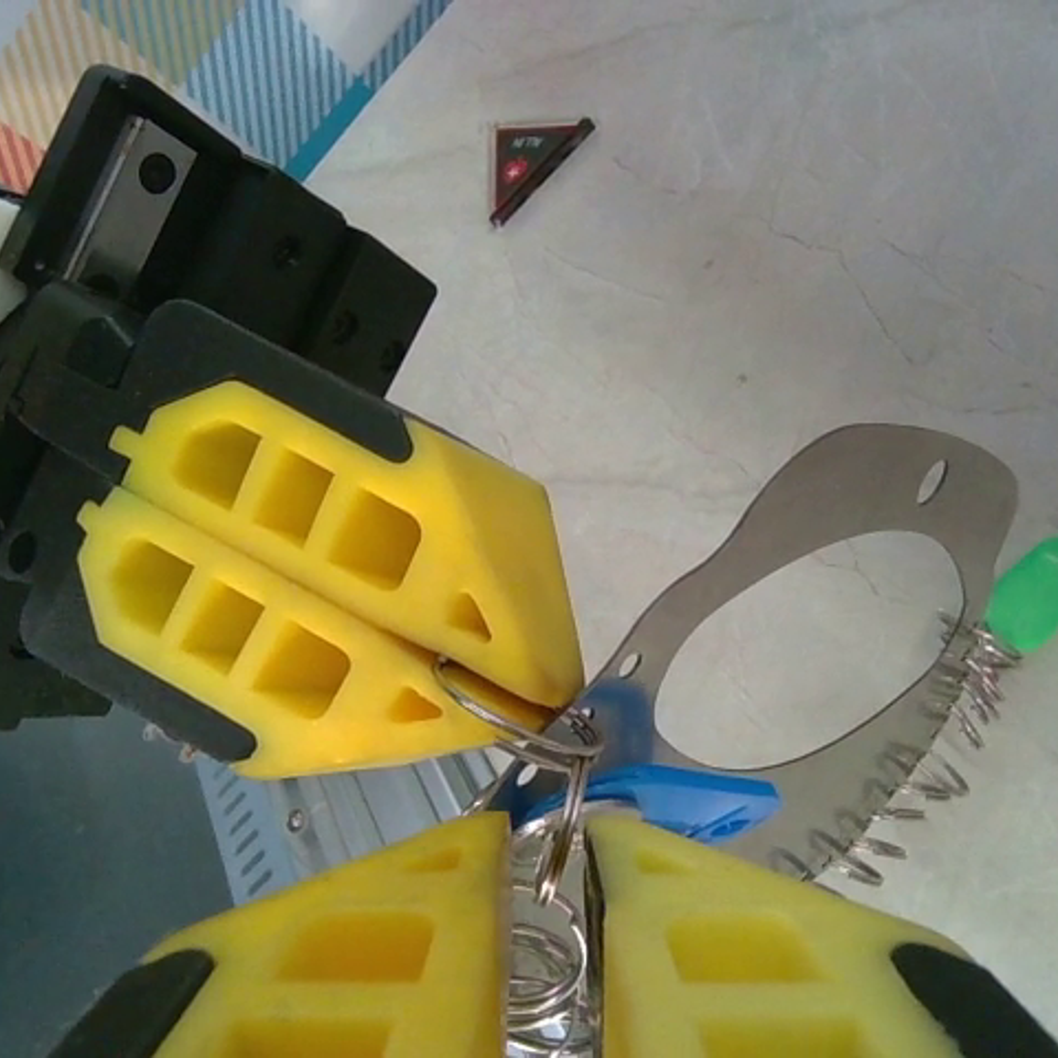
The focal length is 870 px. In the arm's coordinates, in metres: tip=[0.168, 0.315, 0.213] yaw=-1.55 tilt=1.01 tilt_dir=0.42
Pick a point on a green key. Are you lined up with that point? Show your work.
Green key: at (1048, 591)
Where the gripper would land if it went straight down: (917, 903)
Error right in the image ≈ 0.053 m
Error up in the image ≈ 0.083 m
Image right, in the arm's axes = (cos(yaw), sin(yaw)) = (cos(-1.55), sin(-1.55)) = (0.021, -1.000)
Image up, in the arm's axes = (-sin(yaw), cos(yaw)) = (1.000, 0.021)
Move = error right * image right + error up * image up = 0.053 * (0.021, -1.000) + 0.083 * (1.000, 0.021) = (0.084, -0.051) m
New position = tip + move = (0.168, 0.315) + (0.084, -0.051) = (0.252, 0.264) m
Length of the move = sqrt(0.084^2 + (-0.051)^2) = 0.098 m
Lined up (within 0.02 m)? 0.098 >= 0.02, so no
